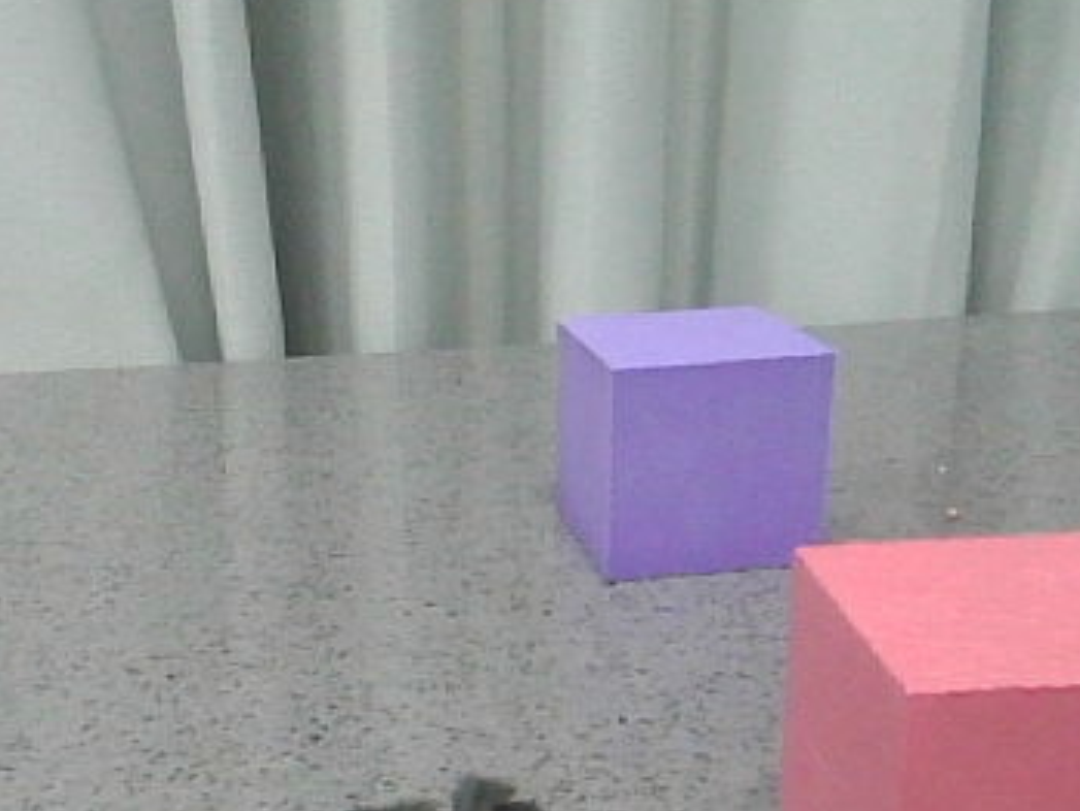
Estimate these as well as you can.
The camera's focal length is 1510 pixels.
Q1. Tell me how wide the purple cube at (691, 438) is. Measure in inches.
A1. Looks like 3.1in.

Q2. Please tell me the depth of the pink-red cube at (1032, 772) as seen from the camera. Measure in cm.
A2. About 22.6cm from the camera.

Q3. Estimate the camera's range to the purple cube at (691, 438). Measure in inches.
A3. Its depth is about 15.7in.

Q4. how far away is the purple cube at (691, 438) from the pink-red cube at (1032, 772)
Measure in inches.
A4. Best guess: 7.3in.

